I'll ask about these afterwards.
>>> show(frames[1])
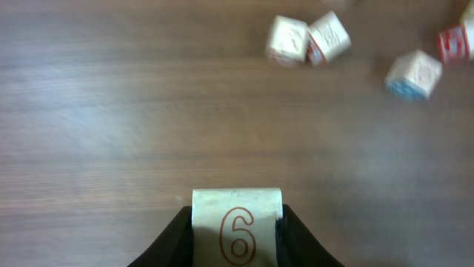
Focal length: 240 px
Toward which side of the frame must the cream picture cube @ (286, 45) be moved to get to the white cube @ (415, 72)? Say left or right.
Right.

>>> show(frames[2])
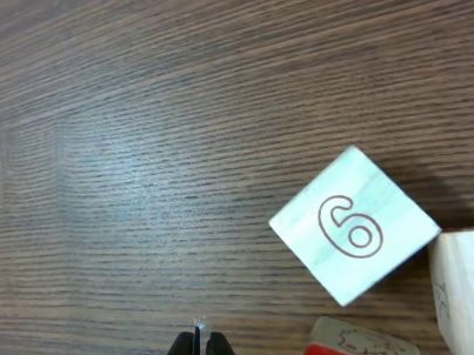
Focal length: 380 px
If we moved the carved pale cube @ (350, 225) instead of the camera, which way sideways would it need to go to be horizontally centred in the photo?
Left.

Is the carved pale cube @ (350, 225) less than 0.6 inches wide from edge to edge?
No.

